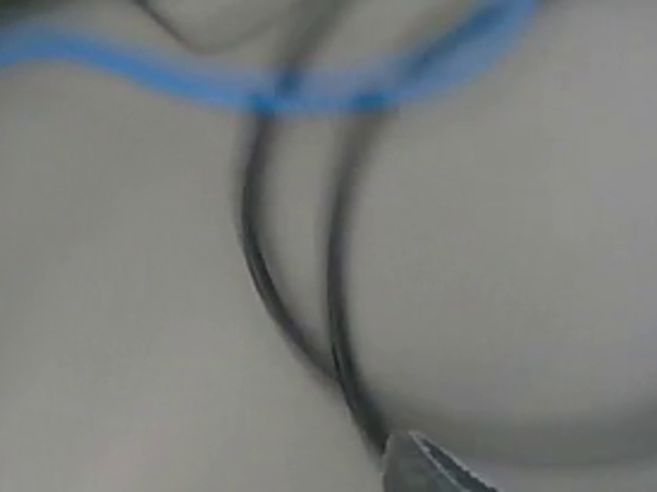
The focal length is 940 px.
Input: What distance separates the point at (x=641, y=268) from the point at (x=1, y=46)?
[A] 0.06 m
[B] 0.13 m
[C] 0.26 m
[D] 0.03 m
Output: [C]
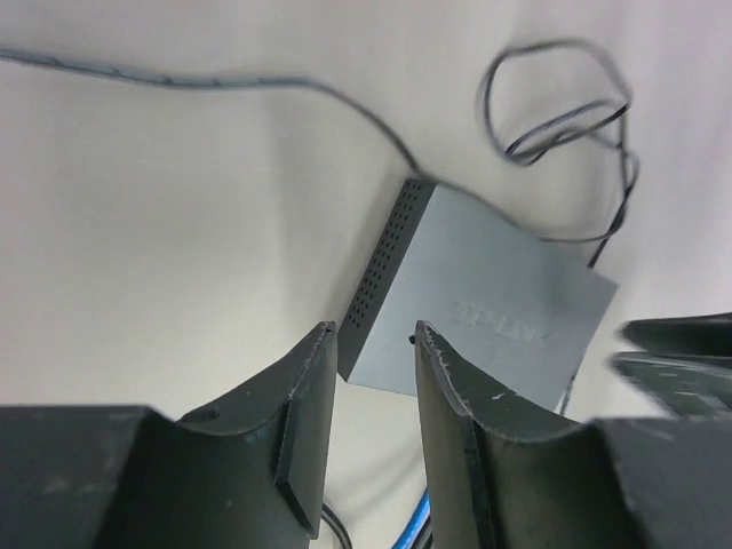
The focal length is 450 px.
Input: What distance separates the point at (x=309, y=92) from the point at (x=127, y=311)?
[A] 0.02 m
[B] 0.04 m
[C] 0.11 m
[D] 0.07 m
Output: [C]
